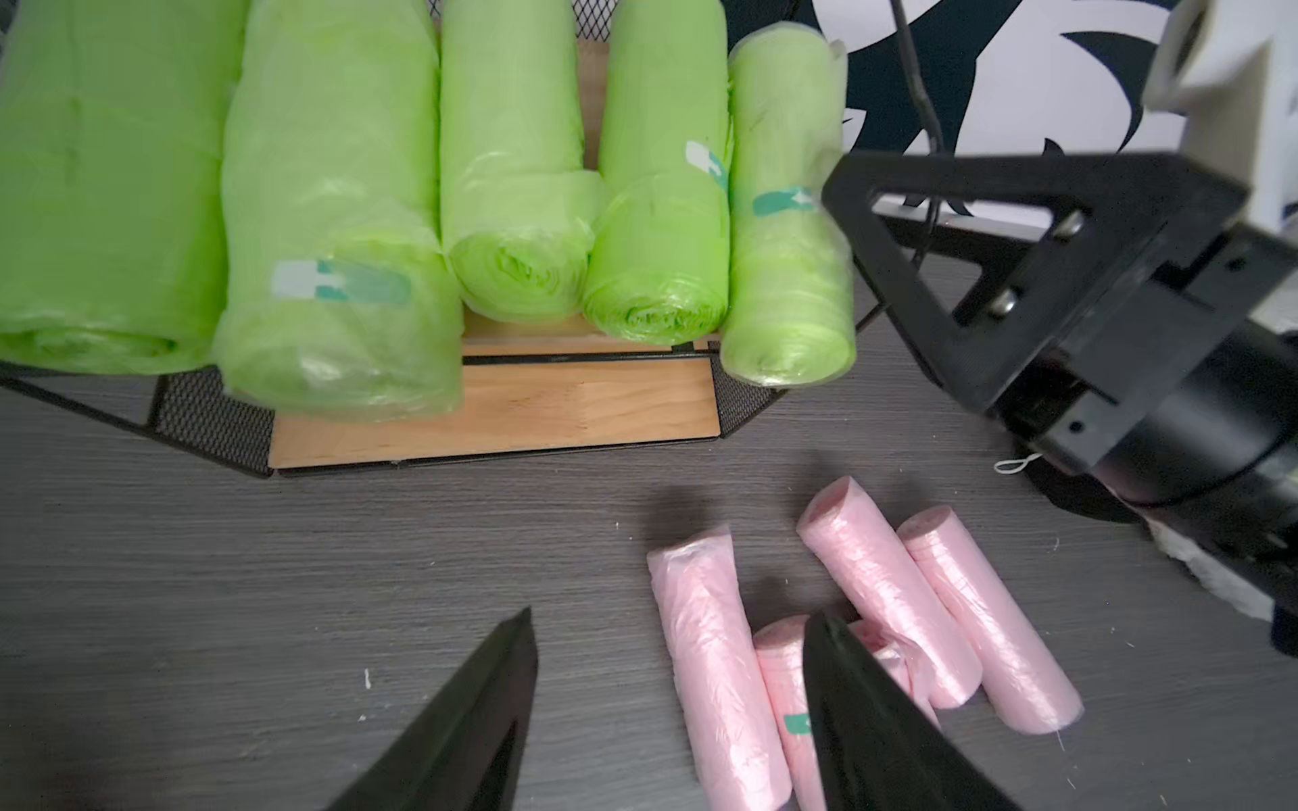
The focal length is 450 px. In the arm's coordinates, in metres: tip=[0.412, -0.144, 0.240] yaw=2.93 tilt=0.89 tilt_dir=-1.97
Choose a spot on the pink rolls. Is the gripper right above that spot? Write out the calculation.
Pink rolls: at (906, 603)
Spot straight below the gripper: (582, 611)
Gap right in the image ≈ 0.207 m
Gap up in the image ≈ 0.005 m
Image right, in the arm's axes = (cos(yaw), sin(yaw)) = (cos(2.93), sin(2.93)) = (-0.978, 0.210)
Image up, in the arm's axes = (-sin(yaw), cos(yaw)) = (-0.210, -0.978)
Move = gap right × image right + gap up × image up = 0.207 × (-0.978, 0.210) + 0.005 × (-0.210, -0.978) = (-0.203, 0.039) m
New position = tip + move = (0.412, -0.144) + (-0.203, 0.039) = (0.209, -0.105) m
Length of the move = √((-0.203)² + 0.039²) = 0.207 m
Lined up (within 0.02 m)? 0.207 ≥ 0.02, so no
